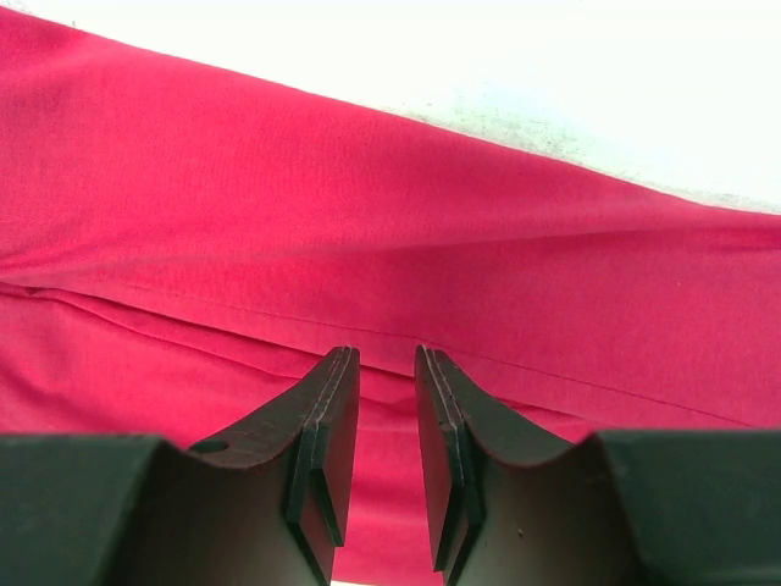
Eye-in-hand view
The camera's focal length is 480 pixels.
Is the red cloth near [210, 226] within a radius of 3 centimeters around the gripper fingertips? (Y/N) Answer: N
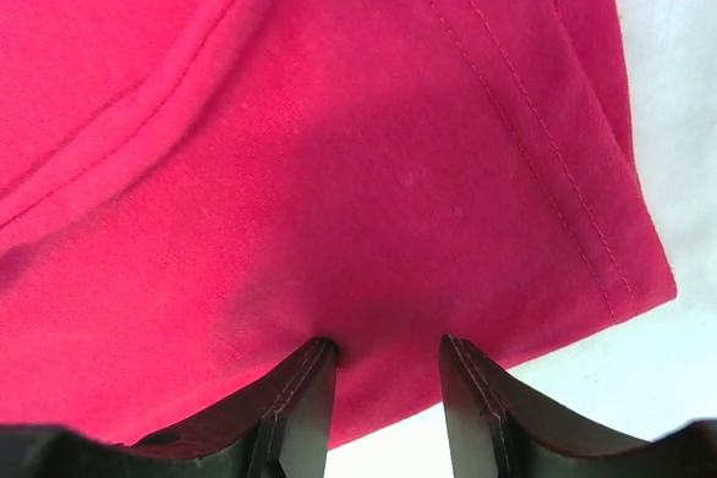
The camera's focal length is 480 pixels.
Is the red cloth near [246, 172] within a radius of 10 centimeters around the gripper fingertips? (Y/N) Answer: Y
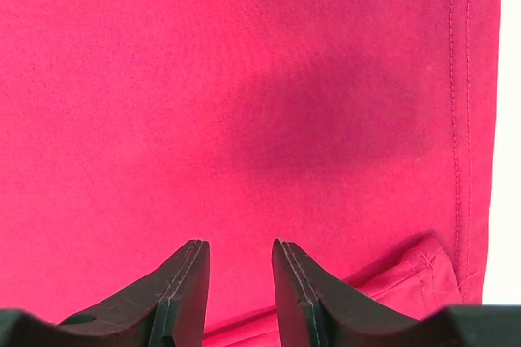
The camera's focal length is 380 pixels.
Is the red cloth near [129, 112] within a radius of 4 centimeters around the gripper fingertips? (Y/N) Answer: N
